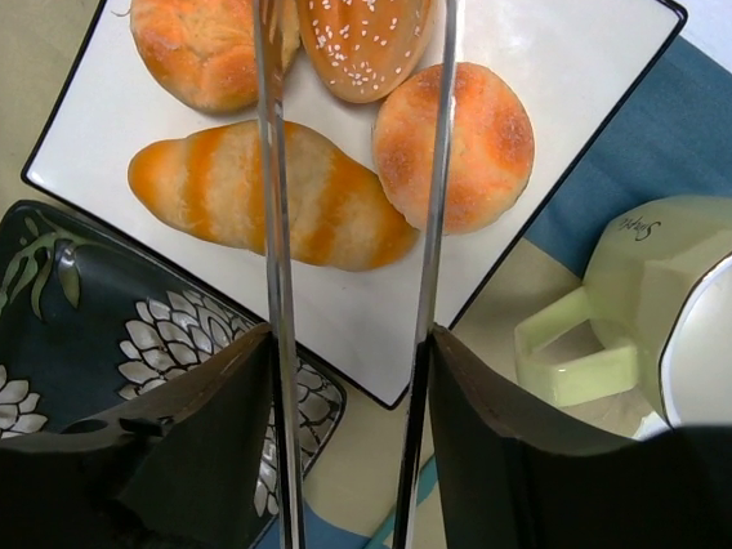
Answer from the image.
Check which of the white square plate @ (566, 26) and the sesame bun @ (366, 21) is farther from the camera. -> the white square plate
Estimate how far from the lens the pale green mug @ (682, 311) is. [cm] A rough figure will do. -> 14 cm
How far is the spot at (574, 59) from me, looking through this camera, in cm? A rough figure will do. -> 21 cm
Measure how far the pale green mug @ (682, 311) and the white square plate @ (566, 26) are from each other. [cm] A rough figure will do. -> 13 cm
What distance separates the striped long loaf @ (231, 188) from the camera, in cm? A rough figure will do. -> 21 cm
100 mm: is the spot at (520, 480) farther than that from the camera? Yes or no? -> no
